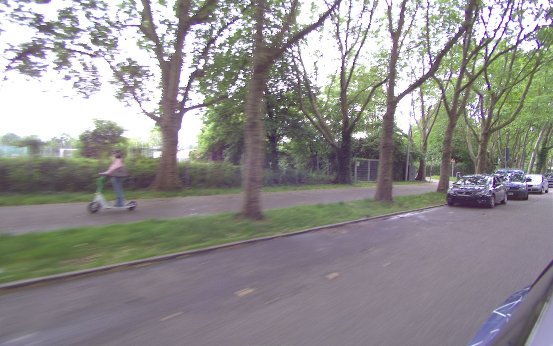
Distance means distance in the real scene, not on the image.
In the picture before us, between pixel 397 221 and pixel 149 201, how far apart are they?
8566 mm

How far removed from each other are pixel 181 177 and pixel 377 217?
11.2 metres

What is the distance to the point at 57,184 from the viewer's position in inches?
486

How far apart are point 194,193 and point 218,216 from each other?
17.4 ft

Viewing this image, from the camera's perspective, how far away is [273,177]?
19103 millimetres

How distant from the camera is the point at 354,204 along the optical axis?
1151cm

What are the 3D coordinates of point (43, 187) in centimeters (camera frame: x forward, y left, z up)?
(1215, 975, -74)

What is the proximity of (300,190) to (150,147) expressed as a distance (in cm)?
829

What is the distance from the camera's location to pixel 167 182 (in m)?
13.3

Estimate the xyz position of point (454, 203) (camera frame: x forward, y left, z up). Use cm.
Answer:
(1345, -855, -154)

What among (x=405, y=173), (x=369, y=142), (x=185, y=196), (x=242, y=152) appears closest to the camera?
(x=185, y=196)

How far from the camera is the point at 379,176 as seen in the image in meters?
12.8

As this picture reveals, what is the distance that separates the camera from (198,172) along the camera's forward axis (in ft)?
56.4

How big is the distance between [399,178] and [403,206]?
67.4 ft

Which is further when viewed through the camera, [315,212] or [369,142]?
[369,142]

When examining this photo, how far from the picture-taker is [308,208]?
10207 mm

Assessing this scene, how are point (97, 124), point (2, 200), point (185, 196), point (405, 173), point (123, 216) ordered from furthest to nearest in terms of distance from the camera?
point (405, 173) → point (97, 124) → point (185, 196) → point (2, 200) → point (123, 216)

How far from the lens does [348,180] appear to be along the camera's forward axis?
2236cm

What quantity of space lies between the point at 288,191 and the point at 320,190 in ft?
8.20

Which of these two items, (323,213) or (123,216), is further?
(323,213)

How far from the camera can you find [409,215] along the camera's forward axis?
32.3ft

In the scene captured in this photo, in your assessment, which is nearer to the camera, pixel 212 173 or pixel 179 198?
pixel 179 198

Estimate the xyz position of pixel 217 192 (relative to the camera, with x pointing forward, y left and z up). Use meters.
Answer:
(13.77, 2.68, -1.06)
